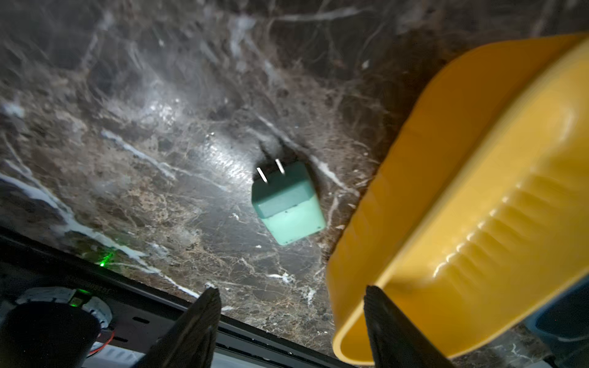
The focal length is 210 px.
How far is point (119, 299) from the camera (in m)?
0.18
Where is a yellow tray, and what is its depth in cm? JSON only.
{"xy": [467, 231], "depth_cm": 21.1}
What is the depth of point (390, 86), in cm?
13.4
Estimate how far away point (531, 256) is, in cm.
17.2
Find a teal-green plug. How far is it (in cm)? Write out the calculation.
Position in the image: (285, 201)
Edge pixels: (273, 172), (301, 238)
Apparent span = √((301 − 273)² + (238 − 172)²) = 72 px
Physical span ≈ 5.0 cm
Depth = focal length × physical span / apparent span = 210 × 5.0 / 72 = 14.6 cm
